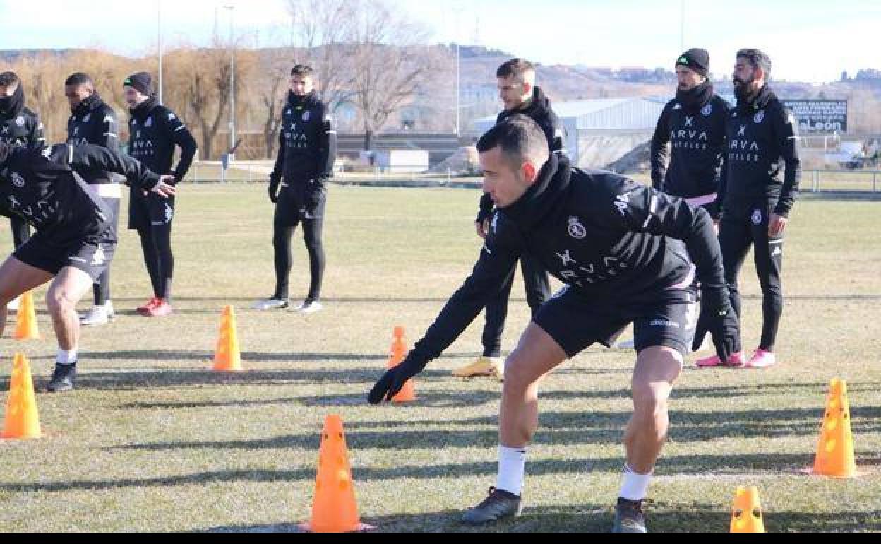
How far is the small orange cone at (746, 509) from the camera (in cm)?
483.2
